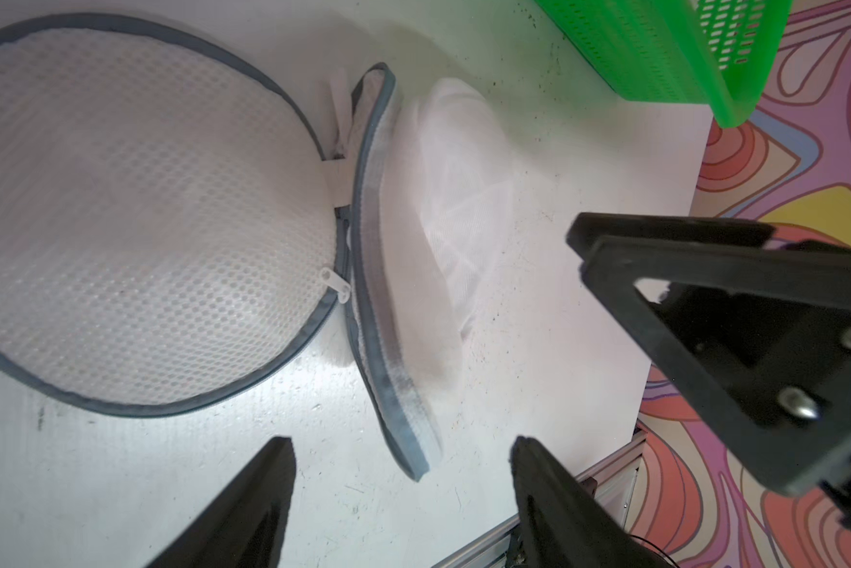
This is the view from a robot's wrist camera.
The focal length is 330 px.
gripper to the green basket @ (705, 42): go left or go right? Right, no doubt.
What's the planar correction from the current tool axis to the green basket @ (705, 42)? The gripper should go 19.2 cm right and 11.7 cm up.
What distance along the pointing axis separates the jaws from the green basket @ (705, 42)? Roughly 18.2 cm ahead of the tips.
